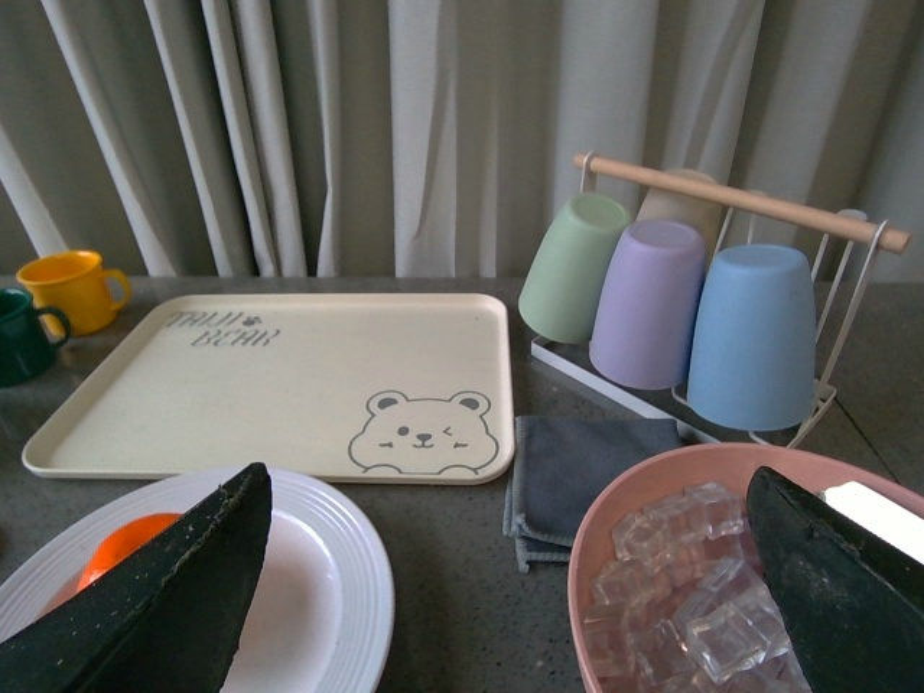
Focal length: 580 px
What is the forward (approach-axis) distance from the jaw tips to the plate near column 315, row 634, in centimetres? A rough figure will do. Around 12 cm to go.
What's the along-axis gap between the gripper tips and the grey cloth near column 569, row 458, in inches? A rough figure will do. That'd be 10 in.
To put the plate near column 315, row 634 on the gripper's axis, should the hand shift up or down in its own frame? For pointing at the plate near column 315, row 634, the required vertical shift in the gripper frame is down.
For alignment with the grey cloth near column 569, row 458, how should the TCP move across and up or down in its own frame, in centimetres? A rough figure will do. Move the gripper 7 cm to the right and 20 cm down.
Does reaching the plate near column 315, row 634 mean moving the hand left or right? Left.
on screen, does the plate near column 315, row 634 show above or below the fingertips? In the shot, the plate near column 315, row 634 is below the fingertips.
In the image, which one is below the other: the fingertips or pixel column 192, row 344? The fingertips appear below pixel column 192, row 344 in the image.
